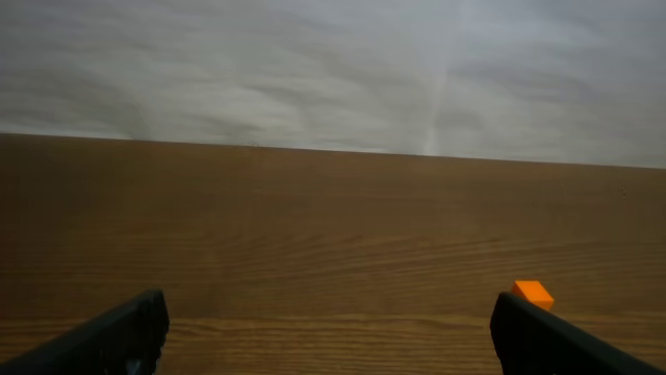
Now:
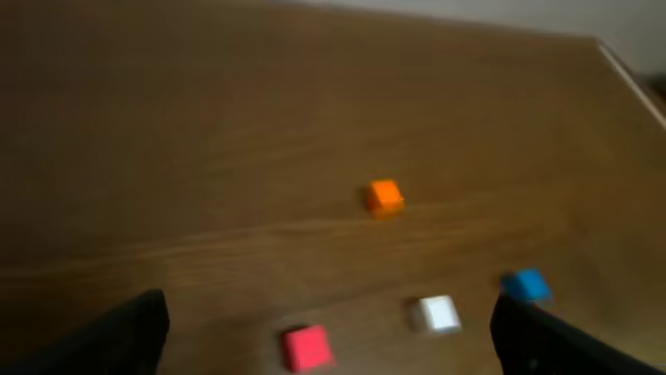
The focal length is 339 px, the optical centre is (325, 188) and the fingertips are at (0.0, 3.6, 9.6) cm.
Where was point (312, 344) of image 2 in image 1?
out of view
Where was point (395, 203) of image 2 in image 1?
[545, 302]
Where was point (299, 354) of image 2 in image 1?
out of view
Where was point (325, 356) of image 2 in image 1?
out of view
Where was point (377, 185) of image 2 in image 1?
[522, 284]
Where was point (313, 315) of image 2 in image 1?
out of view
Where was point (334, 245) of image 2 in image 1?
[483, 340]
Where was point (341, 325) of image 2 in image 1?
out of view
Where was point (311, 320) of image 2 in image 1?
out of view
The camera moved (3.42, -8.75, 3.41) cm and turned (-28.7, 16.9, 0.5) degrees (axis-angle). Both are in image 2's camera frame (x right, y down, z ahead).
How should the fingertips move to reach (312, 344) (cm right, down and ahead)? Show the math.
In image 1: out of view, so can't triangulate
Estimated depth ≈ 25.5 cm
Right of the camera = (x - centre x) * depth / focal length = (312 - 325) * 25.5 / 339 = -1.0 cm
Down from the camera = (y - centre y) * depth / focal length = (344 - 188) * 25.5 / 339 = 11.7 cm
From the fingertips = (right, down, depth) - fingertips = (-1.0, 11.7, 25.5) - (0.0, 3.6, 9.6) = (-1.0, 8.1, 15.9) cm
Would the fingertips close on that exact spot? no
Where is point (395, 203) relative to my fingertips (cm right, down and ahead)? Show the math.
In image 1: (545, 302)
Lens distortion: small
Corrected for the turn = (545, 302) rotated by (28.7, -16.9, -0.5) degrees = (417, 122)
Disparity in y = 122 - 203 = -81 px
Pixels from centre = 122 - 188 = -66 px
Depth = (focal length * move down - pixels from centre * move ahead) / disparity = (339 * (-8.75) - (-66) * 3.41) / (-81) = (-2966.25 - (-225.06)) / (-81) = -2741.19 / (-81) = 33.8 cm
Right of the camera = (x - centre x) * depth / focal length = (395 - 325) * 33.8 / 339 = 7.0 cm
Down from the camera = (y - centre y) * depth / focal length = (203 - 188) * 33.8 / 339 = 1.5 cm
From the fingertips = (right, down, depth) - fingertips = (7.0, 1.5, 33.8) - (0.0, 3.6, 9.6) = (7.0, -2.1, 24.2) cm
Would the fingertips close on that exact spot? no
